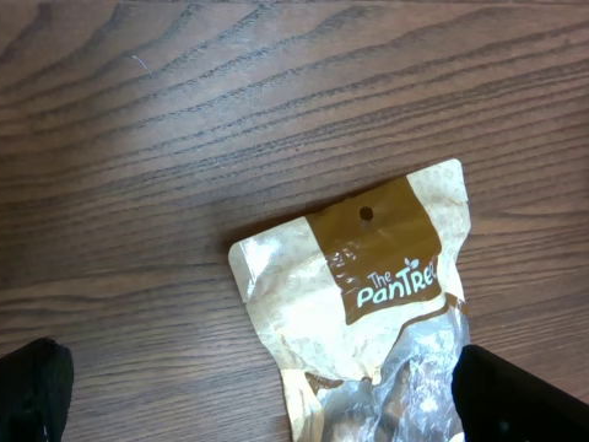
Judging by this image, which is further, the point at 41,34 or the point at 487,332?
the point at 487,332

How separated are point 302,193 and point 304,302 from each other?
0.060 meters

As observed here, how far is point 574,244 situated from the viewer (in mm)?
302

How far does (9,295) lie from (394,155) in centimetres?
21.1

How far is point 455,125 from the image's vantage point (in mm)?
241

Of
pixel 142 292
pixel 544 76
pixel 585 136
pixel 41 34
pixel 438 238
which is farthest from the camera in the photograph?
pixel 585 136

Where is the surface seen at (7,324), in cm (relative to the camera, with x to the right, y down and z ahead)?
(-13.7, 5.0, 17.7)

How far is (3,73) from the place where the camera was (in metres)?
0.154

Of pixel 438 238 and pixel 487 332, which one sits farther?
pixel 487 332

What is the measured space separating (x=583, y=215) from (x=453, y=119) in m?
0.137

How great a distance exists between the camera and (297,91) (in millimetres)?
202

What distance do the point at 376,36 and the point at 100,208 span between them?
0.163 meters

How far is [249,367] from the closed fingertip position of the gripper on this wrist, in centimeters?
14.6

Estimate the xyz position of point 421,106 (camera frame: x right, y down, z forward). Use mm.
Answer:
(70, -64, 230)

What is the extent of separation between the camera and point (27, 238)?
6.76 inches

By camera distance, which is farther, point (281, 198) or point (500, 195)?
point (500, 195)

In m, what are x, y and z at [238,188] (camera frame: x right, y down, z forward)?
(-0.029, -0.017, 0.203)

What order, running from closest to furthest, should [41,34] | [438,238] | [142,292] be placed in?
[41,34]
[142,292]
[438,238]

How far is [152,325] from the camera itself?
20.3 centimetres

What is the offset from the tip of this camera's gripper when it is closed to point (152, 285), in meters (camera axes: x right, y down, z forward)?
(-0.063, -0.001, 0.103)

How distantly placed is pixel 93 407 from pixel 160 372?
0.126ft

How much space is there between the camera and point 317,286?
0.625 feet

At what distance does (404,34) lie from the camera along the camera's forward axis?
0.216 meters

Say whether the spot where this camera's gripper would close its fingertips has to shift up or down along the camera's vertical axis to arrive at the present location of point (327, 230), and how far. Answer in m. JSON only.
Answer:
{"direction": "up", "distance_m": 0.029}

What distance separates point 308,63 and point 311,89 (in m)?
0.012

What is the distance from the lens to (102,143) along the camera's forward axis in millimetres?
174

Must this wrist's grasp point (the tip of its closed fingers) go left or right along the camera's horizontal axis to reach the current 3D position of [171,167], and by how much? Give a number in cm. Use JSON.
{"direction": "left", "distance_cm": 5.0}
